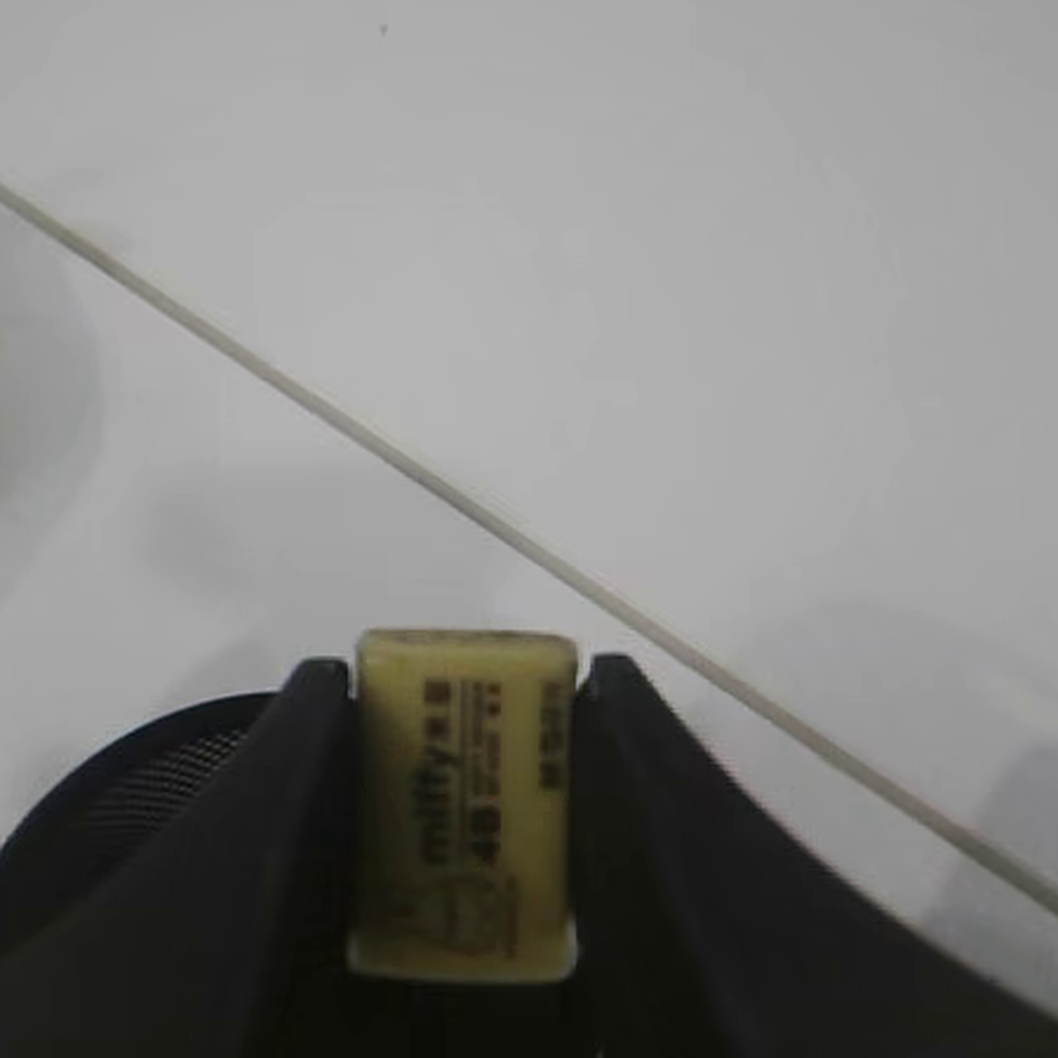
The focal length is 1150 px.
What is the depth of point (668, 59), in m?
0.488
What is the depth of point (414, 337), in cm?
36.8
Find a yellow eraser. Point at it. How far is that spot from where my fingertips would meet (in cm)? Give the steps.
Where the fingertips would meet: at (457, 692), depth ≈ 12.1 cm
Yellow eraser: at (464, 802), depth ≈ 11.0 cm
Ahead = object depth - fingertip depth = 11.0 - 12.1 = -1.1 cm
Right of the fingertips ≈ 0.1 cm
Down from the fingertips ≈ 0.8 cm
Distance = √(ahead² + right² + down²) = √((-1.1)² + 0.1² + 0.8²) = 1.4 cm
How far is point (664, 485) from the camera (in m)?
0.348
